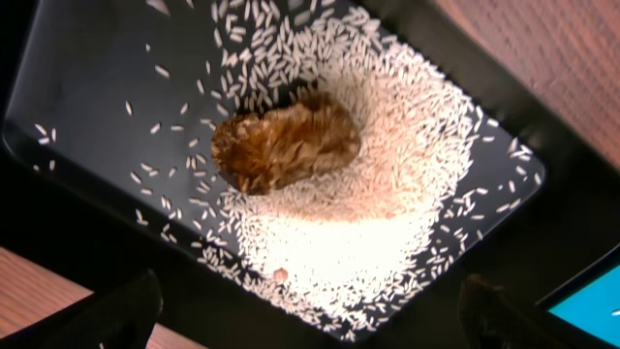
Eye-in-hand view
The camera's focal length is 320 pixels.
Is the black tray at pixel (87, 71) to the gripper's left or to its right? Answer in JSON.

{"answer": "left"}

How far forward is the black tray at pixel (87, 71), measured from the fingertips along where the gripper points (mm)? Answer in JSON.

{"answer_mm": 84}

